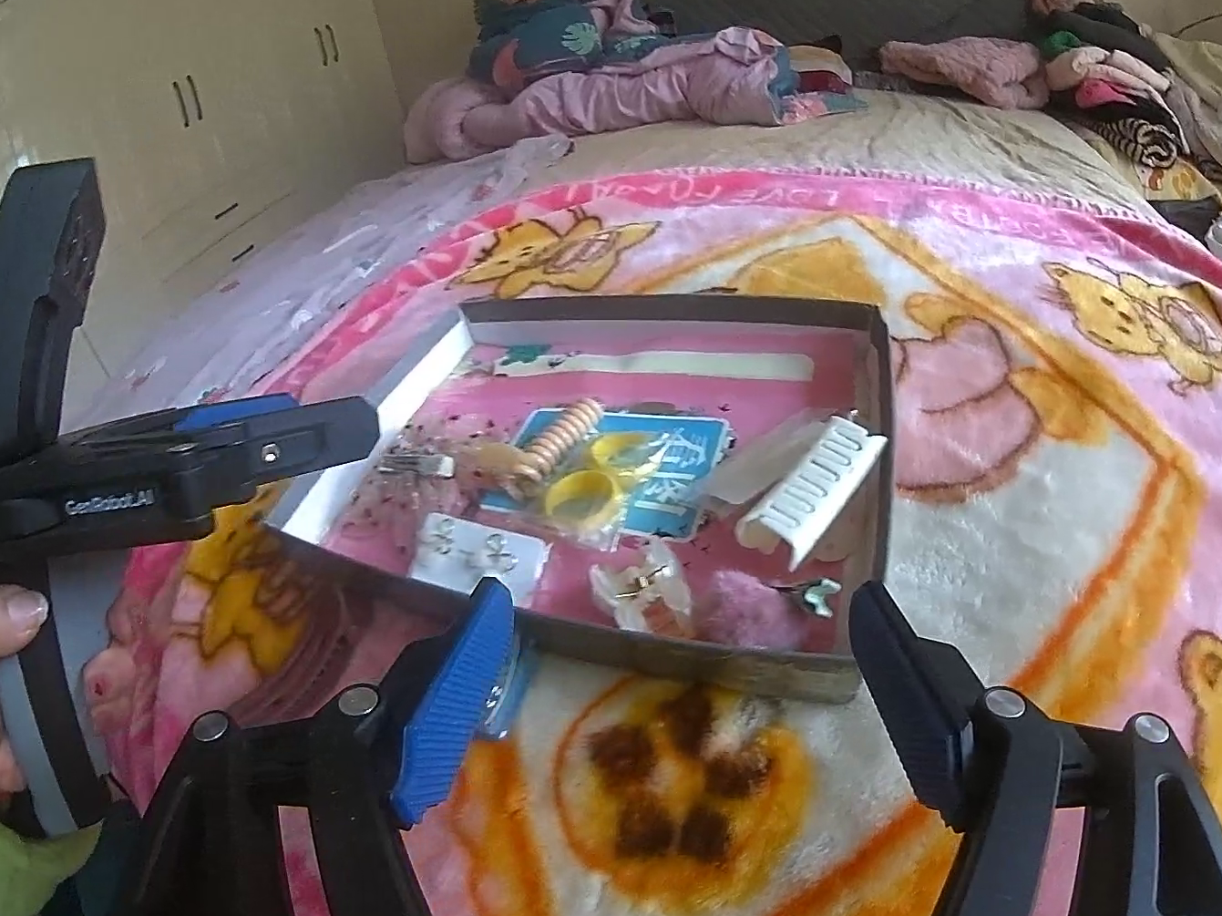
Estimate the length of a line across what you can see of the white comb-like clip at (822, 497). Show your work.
Physical size ≈ 2.5 cm
Opposite edges: (790, 473), (841, 511)
Size in pixels = √((841 - 790)² + (511 - 473)²) = 64 px
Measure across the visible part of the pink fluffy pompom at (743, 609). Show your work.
Physical size ≈ 3.6 cm
Opposite edges: (705, 601), (807, 625)
Size in pixels = √((807 - 705)² + (625 - 601)²) = 105 px
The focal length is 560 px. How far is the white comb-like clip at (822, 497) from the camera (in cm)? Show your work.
Depth = focal length · physical size / size in pixels = 560 · 2.5 / 64 = 21.9 cm
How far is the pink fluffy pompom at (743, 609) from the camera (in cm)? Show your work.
Depth = focal length · physical size / size in pixels = 560 · 3.6 / 105 = 19.2 cm
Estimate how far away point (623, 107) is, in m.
1.151
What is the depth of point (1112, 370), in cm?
29.0
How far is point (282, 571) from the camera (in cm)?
26.3
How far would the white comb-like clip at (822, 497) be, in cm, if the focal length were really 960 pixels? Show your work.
Depth = focal length · physical size / size in pixels = 960 · 2.5 / 64 = 37.5 cm
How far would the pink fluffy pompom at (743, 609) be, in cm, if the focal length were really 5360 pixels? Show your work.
Depth = focal length · physical size / size in pixels = 5360 · 3.6 / 105 = 183.8 cm
